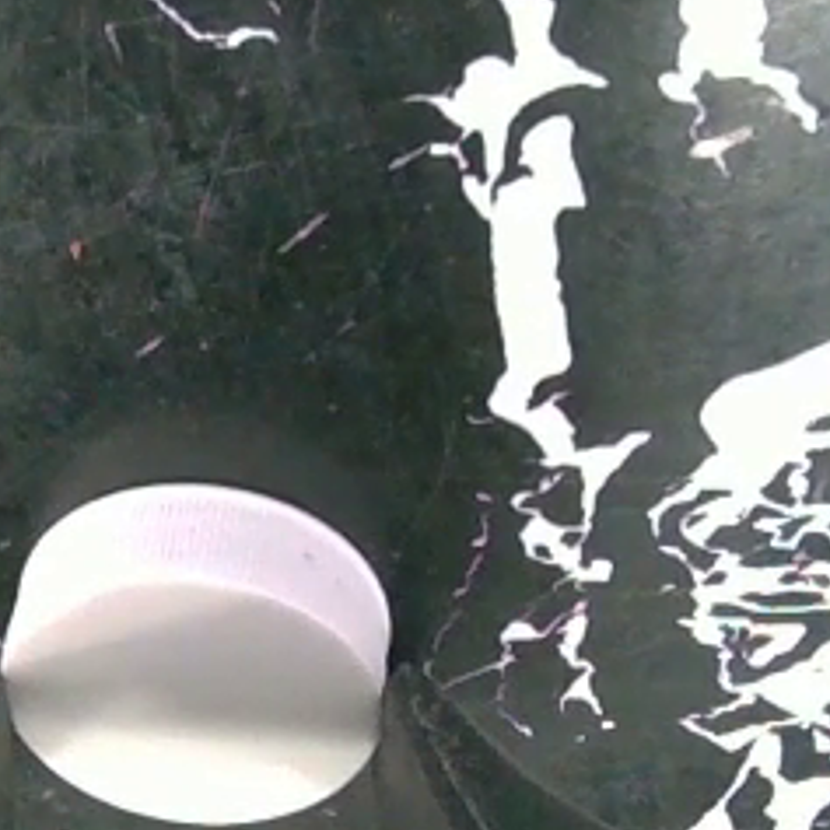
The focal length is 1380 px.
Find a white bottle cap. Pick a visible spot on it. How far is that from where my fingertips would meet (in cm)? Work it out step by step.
Where the fingertips would meet: pixel (198, 701), depth ~ 14.9 cm
White bottle cap: pixel (197, 653), depth ~ 13.3 cm
Forward = object depth - fingertip depth = 13.3 - 14.9 = -1.6 cm
Right of the fingertips ~ 0.0 cm
Down from the fingertips ~ -0.7 cm
Straight-line distance = sqrt(forward**2 + right**2 + down**2) = sqrt((-1.6)**2 + 0.0**2 + (-0.7)**2) = 1.7 cm
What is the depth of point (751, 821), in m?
0.160
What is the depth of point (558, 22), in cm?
9.9
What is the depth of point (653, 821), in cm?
16.1
